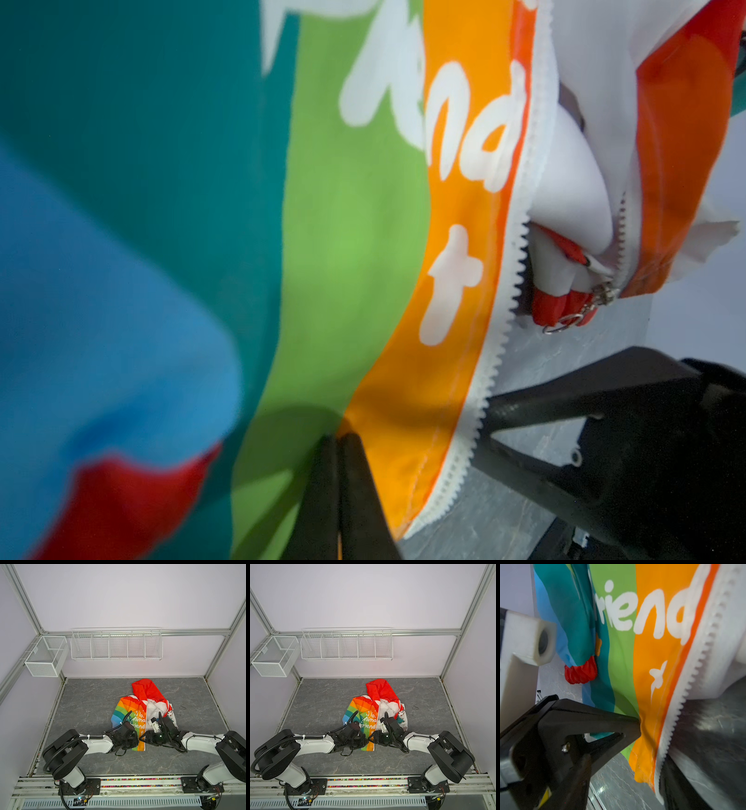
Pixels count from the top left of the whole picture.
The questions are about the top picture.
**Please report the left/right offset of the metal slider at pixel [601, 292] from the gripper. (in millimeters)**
141 mm to the right, more or less.

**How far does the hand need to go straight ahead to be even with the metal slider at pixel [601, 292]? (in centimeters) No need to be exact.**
Approximately 8 cm.

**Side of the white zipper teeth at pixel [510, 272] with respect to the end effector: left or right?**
From what I can see, right.

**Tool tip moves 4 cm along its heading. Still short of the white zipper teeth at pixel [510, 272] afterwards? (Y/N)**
N

